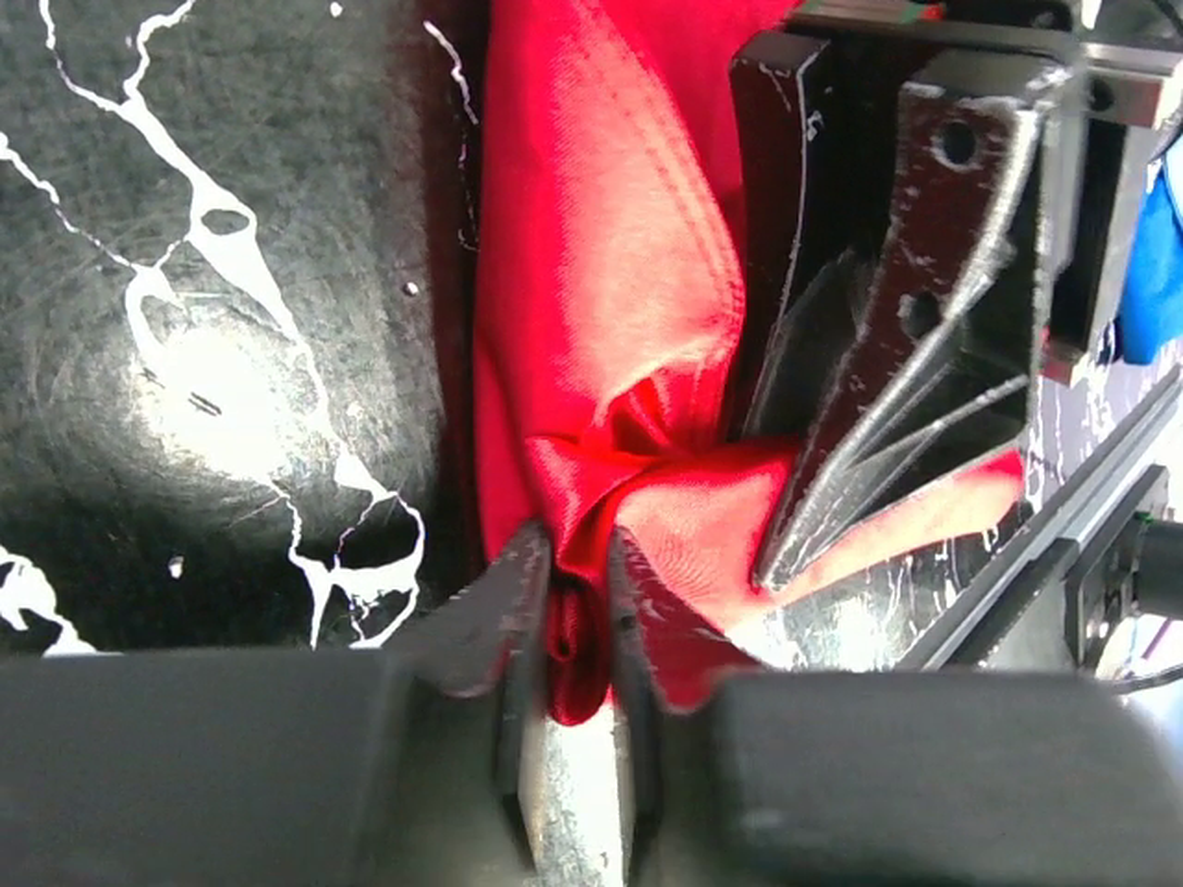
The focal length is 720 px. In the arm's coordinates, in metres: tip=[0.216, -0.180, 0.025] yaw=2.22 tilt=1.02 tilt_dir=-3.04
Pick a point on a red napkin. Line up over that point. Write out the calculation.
Red napkin: pixel (610, 285)
Spot straight below the gripper: (532, 531)
Gap right in the image ≈ -0.004 m
Gap up in the image ≈ 0.051 m
Image right, in the arm's axes = (cos(yaw), sin(yaw)) = (cos(2.22), sin(2.22)) = (-0.605, 0.797)
Image up, in the arm's axes = (-sin(yaw), cos(yaw)) = (-0.797, -0.605)
Move = gap right × image right + gap up × image up = -0.004 × (-0.605, 0.797) + 0.051 × (-0.797, -0.605) = (-0.038, -0.034) m
New position = tip + move = (0.216, -0.180) + (-0.038, -0.034) = (0.178, -0.214) m
Distance to move = √((-0.038)² + (-0.034)²) = 0.051 m
Already lined up (within 0.02 m)? 0.051 ≥ 0.02, so no
